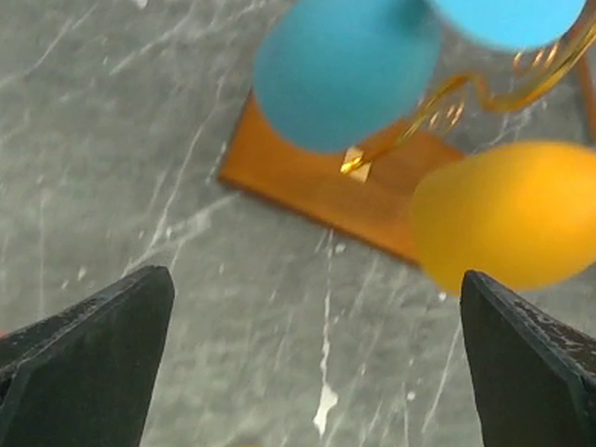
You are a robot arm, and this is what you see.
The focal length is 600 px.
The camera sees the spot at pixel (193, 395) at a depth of 444 mm.
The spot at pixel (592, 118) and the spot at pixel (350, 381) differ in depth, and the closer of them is the spot at pixel (350, 381).
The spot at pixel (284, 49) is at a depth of 285 mm.
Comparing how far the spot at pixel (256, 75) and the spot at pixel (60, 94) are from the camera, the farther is the spot at pixel (60, 94).
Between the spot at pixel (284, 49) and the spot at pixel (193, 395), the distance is 271 mm.
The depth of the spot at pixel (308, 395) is 479 mm.
